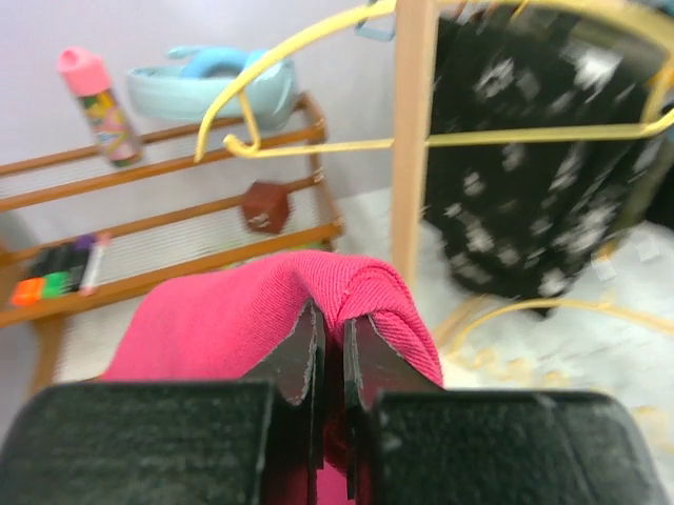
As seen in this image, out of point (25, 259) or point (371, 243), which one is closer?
point (25, 259)

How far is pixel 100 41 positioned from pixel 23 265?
349 millimetres

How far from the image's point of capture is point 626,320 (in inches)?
24.76

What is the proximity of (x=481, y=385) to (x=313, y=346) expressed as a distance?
54.6 cm

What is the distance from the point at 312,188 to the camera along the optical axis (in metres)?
0.672

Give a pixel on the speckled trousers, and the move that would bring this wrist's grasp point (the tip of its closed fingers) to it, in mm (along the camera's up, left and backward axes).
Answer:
[527, 179], offset (95, -191, -272)

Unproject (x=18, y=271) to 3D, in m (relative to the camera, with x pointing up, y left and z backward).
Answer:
(-0.026, 0.469, -0.590)

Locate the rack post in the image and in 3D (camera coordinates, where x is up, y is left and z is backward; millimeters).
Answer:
(413,126), at (90, -50, -292)

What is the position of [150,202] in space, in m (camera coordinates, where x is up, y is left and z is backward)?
(0.098, 0.369, -0.787)

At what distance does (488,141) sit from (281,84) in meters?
0.250

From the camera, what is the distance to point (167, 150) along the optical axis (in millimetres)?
535

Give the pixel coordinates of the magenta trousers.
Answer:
(242, 316)

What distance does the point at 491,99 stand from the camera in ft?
1.357

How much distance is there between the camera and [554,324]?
0.635 metres

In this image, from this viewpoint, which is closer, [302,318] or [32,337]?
[302,318]

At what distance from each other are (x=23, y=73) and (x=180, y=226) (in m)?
0.311

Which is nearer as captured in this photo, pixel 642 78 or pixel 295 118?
pixel 642 78

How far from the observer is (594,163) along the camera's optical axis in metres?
0.381

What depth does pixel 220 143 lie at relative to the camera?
1.760 ft

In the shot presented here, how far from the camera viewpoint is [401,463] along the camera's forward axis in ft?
0.100
